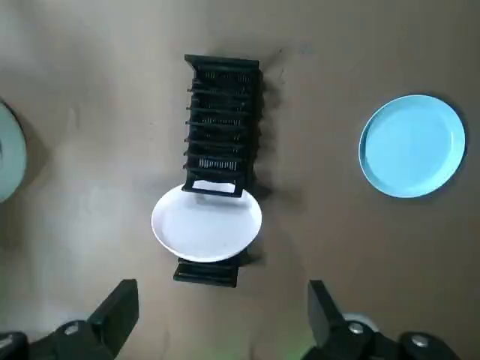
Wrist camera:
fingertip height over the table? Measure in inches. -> 16.5 in.
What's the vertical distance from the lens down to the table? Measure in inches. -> 22.1 in.
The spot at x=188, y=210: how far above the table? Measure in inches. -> 2.4 in.
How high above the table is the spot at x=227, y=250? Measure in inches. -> 5.6 in.
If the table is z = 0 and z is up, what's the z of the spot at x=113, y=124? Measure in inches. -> 0.0 in.
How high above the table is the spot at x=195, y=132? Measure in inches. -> 1.3 in.
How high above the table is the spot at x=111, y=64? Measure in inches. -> 0.0 in.
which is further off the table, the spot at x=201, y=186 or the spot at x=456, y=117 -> The spot at x=201, y=186.
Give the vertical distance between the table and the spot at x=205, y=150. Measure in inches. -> 1.4 in.
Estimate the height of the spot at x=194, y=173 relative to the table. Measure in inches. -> 1.4 in.
